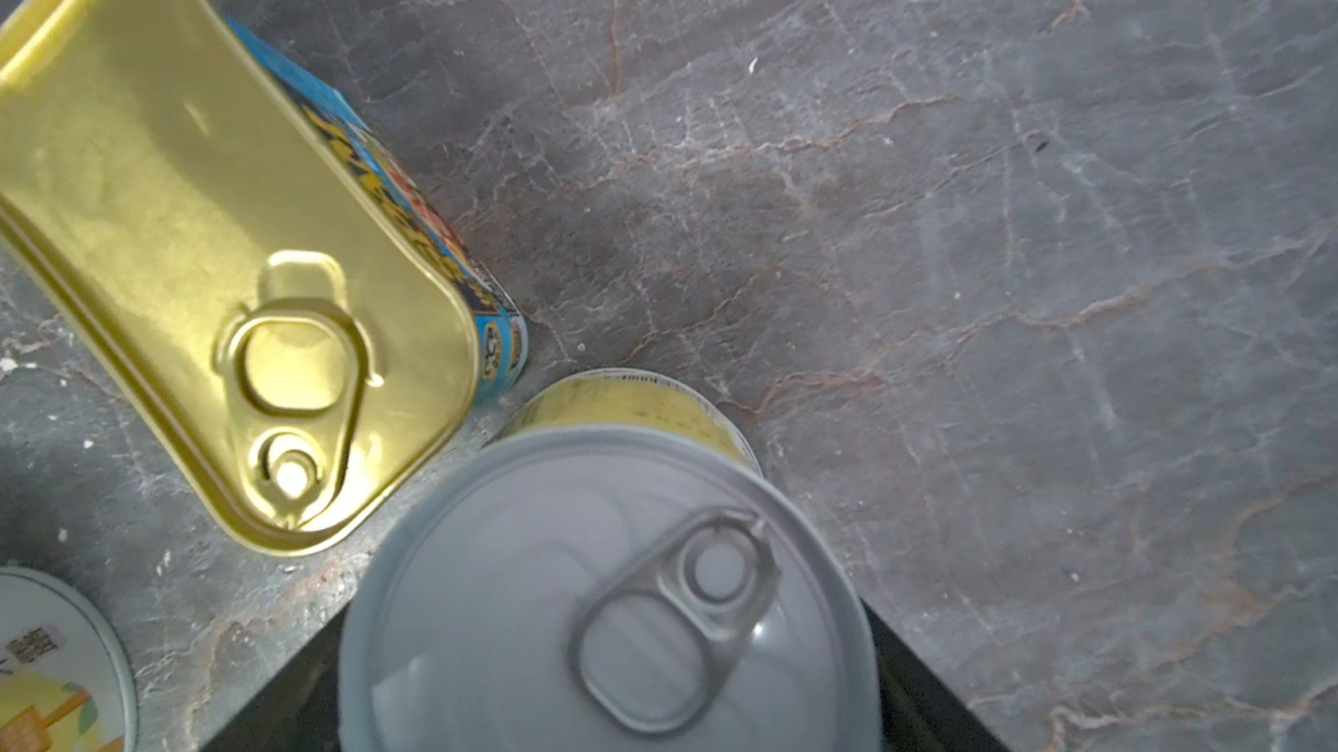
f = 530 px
gripper aperture needed for the lid @ x=244, y=289?
=> Close to 5.3 centimeters.
So how long's the lid @ x=244, y=289?
=> It's about 10.0 centimeters long.
What's the z-distance of the lid @ x=244, y=289 from the camera?
=> 9.1 centimeters or so.
